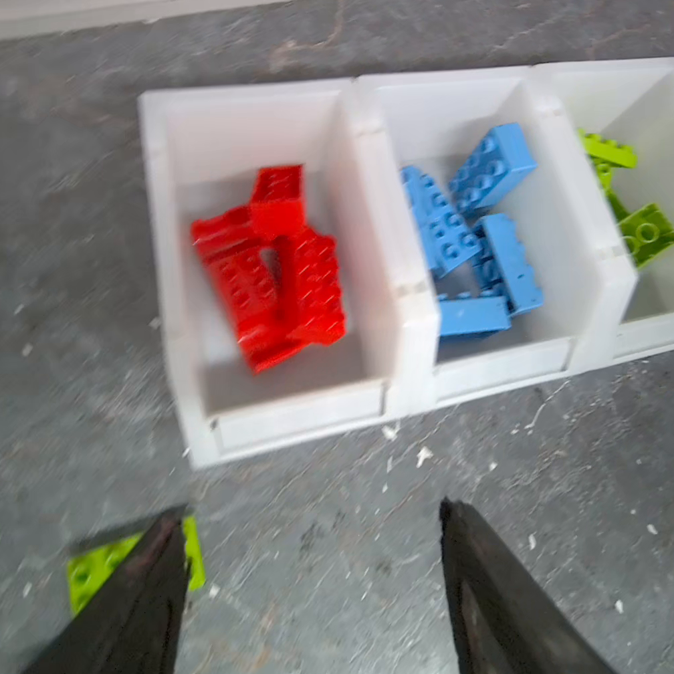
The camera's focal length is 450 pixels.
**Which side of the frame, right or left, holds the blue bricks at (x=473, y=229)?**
right

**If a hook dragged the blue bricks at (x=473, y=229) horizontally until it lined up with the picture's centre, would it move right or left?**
left

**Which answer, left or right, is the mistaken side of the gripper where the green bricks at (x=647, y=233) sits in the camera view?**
left

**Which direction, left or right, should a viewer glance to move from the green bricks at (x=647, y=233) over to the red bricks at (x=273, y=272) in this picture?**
left

